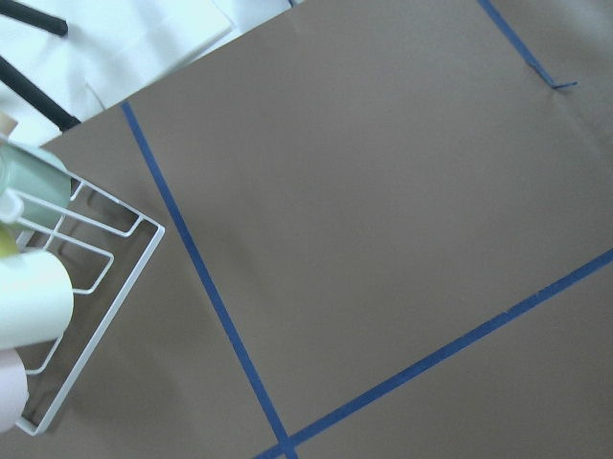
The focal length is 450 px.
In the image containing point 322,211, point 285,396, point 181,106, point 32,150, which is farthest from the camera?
point 181,106

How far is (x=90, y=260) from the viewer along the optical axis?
45.7cm

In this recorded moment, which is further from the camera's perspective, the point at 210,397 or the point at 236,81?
the point at 236,81

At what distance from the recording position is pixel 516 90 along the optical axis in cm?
45.6

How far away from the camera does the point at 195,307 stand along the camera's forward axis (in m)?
0.437

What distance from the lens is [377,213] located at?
440mm

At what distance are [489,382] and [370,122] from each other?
27.5 cm

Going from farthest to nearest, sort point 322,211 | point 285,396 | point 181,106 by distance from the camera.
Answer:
point 181,106, point 322,211, point 285,396

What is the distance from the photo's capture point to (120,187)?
47.4cm

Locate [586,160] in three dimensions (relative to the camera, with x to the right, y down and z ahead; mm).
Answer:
(272, -70, 432)

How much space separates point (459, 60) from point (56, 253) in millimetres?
468

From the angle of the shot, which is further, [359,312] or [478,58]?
[478,58]

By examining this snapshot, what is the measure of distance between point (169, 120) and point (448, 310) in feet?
1.149

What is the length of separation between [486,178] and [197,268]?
0.299 metres

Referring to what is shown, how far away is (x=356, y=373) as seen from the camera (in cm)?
40.8

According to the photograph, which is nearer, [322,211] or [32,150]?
[32,150]

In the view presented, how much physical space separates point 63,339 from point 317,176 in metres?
0.301

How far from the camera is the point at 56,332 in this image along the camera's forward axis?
355 millimetres

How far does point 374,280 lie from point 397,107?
0.601ft

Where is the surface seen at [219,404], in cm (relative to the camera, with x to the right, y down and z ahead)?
(-8.1, 16.1, 41.4)

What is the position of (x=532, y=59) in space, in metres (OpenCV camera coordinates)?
(0.234, -0.180, 0.462)

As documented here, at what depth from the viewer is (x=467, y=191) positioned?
0.436 metres

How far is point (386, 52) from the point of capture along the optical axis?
480 mm
